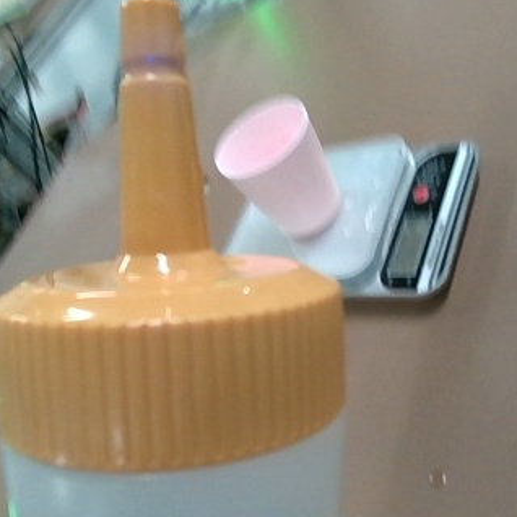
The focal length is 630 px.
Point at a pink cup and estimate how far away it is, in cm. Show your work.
Pixel: (270, 155)
Edges: (239, 116), (337, 213)
Apparent span = sqrt((337 - 239)^2 + (213 - 116)^2) = 138 px
Actual span: about 10.8 cm
Depth = focal length * actual span / apparent span = 630 * 10.8 / 138 = 49.3 cm
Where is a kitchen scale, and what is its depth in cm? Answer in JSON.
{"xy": [391, 244], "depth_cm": 47.7}
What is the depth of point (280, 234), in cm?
52.3
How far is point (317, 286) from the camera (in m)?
0.090
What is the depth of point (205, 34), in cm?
96.4
